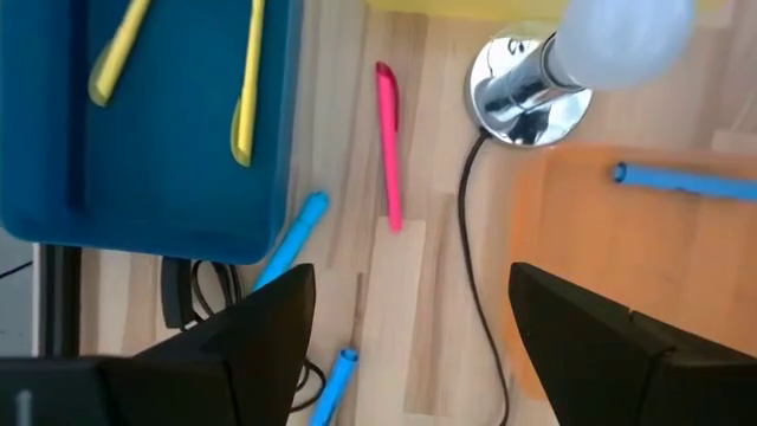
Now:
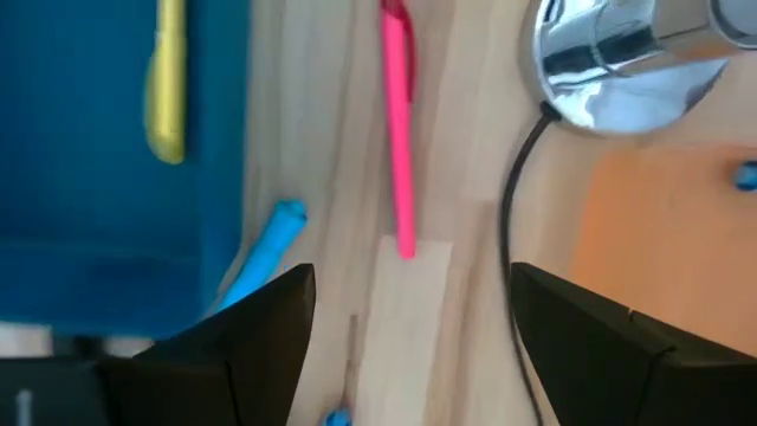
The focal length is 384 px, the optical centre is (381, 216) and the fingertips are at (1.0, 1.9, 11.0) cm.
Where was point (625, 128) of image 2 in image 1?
[534, 141]
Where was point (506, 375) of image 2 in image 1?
[469, 321]
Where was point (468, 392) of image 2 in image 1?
[442, 334]
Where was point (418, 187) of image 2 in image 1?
[402, 184]
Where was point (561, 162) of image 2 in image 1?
[495, 165]
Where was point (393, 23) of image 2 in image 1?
[384, 80]
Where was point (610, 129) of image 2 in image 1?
[525, 142]
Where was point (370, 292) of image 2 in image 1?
[371, 257]
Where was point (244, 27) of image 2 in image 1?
[293, 84]
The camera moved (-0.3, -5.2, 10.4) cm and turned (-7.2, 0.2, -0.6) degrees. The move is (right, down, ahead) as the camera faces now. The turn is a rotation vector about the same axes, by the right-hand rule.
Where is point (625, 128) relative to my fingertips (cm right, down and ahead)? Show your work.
In image 1: (534, 141)
Lens distortion: small
Without the rotation = (534, 141) rotated by (7.2, -0.2, 0.6) degrees = (539, 91)
Disparity in x = 539 − 625 = -86 px
Pixels from centre = 539 − 381 = 158 px
Depth = (focal length × move right − pixels from centre × move ahead) ÷ disparity = (384 × (-0.3) − 158 × 10.4) ÷ (-86) = (-115.2 − 1643.2) ÷ (-86) = -1758.4 ÷ (-86) = 20.4 cm
Right of the camera ≈ 13.1 cm
Down from the camera ≈ -4.8 cm
From the fingertips = (right, down, depth) − fingertips = (13.1, -4.8, 20.4) − (1.0, 1.9, 11.0) = (12.1, -6.7, 9.4) cm
Between the fingers? no
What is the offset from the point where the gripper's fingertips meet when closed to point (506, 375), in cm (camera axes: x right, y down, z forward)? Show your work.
In image 1: (469, 321)
Lens distortion: small
Without the rotation = (469, 321) rotated by (7.2, -0.2, 0.6) degrees = (465, 271)
Disparity in y = 271 − 375 = -104 px
Pixels from centre = 271 − 216 = 55 px
Depth = (focal length × move down − pixels from centre × move ahead) ÷ disparity = (384 × (-5.2) − 55 × 10.4) ÷ (-104) = (-1996.8 − 572) ÷ (-104) = -2568.8 ÷ (-104) = 24.7 cm
Right of the camera = (x − centre x) × depth ÷ focal length = (506 − 381) × 24.7 ÷ 384 = 8.0 cm
Down from the camera = (y − centre y) × depth ÷ focal length = (375 − 216) × 24.7 ÷ 384 = 10.2 cm
From the fingertips = (right, down, depth) − fingertips = (8.0, 10.2, 24.7) − (1.0, 1.9, 11.0) = (7.0, 8.3, 13.7) cm
Between the fingers? no
